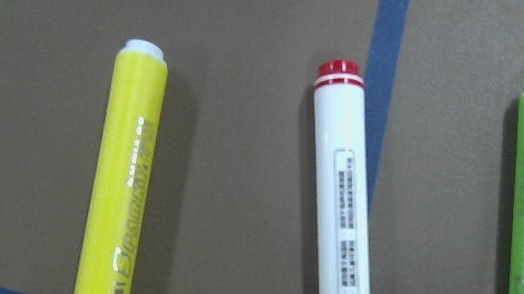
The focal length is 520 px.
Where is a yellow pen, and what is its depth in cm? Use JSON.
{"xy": [105, 276], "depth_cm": 14.8}
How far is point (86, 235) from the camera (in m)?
0.151
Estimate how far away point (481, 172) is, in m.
0.168
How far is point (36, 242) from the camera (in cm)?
16.0
